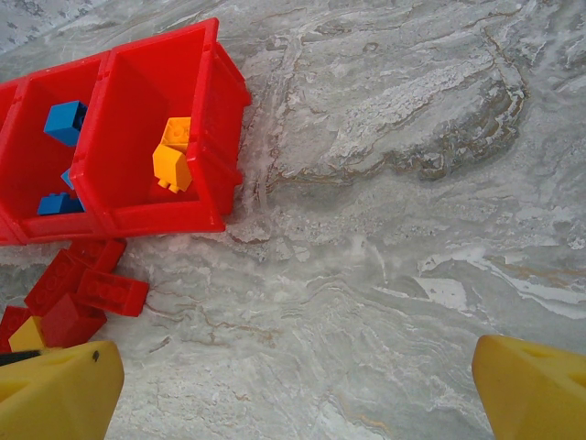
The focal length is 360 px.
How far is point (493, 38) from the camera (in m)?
0.297
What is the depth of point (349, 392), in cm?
24.7
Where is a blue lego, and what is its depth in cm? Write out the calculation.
Pixel: (66, 116)
Endpoints: (58, 141), (70, 102)
Apparent size = √((70 - 58)² + (141 - 102)²) = 41 px
Real size ≈ 4.3 cm
Distance = focal length · real size / apparent size = 360 · 4.3 / 41 = 37.8 cm
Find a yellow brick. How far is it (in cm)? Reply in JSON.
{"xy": [27, 338], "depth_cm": 32.4}
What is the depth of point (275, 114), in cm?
35.2
